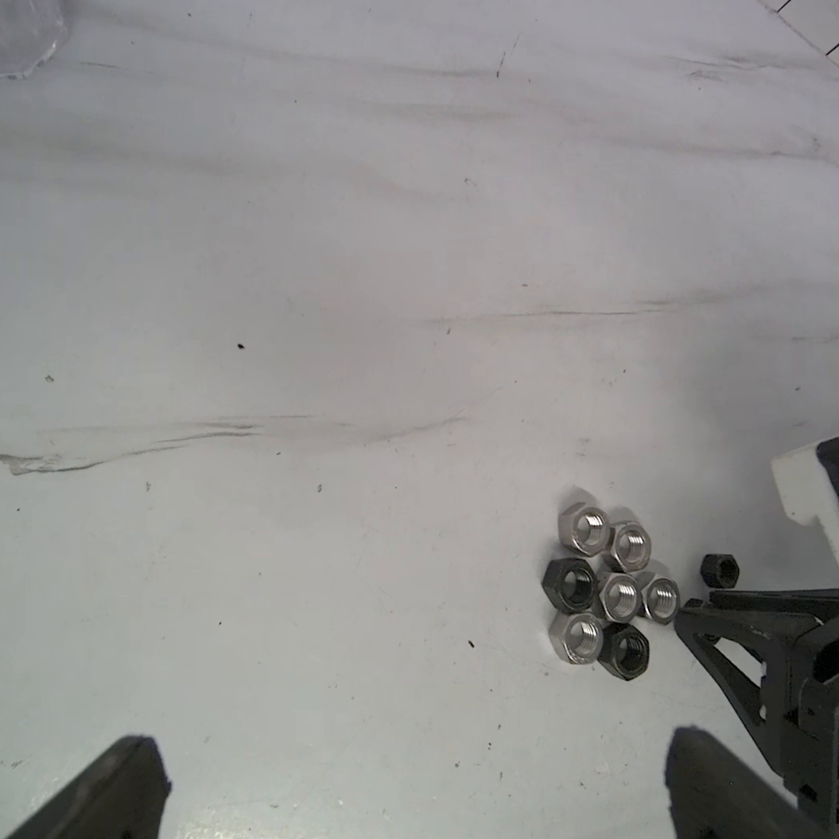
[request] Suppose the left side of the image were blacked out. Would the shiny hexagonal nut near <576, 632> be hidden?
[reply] no
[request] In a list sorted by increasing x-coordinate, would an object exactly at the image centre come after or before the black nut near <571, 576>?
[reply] before
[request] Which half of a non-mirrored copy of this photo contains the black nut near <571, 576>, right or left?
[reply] right
